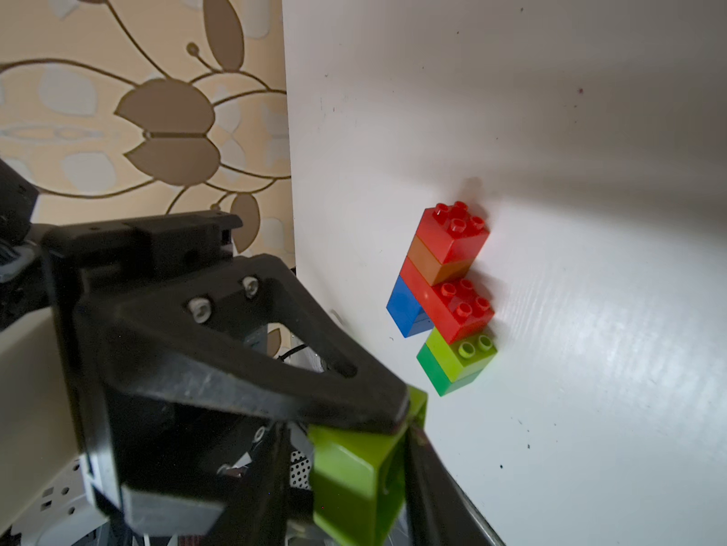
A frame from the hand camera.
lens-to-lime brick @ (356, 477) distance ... 83 mm
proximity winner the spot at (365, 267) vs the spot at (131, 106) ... the spot at (365, 267)
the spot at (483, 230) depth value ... 192 mm
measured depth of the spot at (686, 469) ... 133 mm
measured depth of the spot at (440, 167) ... 213 mm
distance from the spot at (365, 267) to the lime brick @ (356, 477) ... 242 mm
